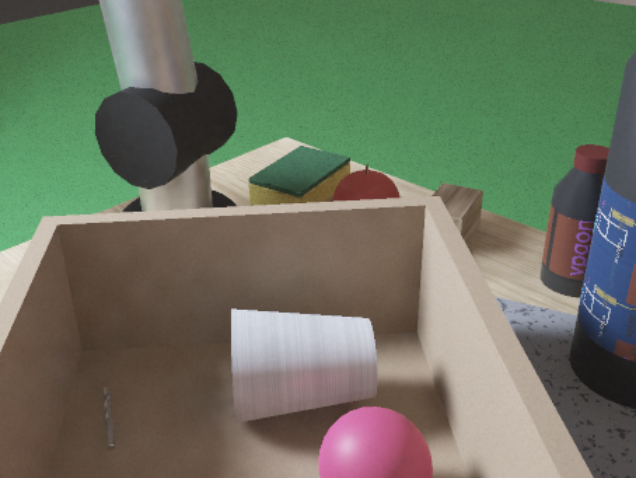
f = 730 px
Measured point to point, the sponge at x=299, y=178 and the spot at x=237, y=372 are 35 cm apart.
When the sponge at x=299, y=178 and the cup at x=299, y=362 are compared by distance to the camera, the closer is the cup.
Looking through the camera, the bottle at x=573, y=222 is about 62 cm away.
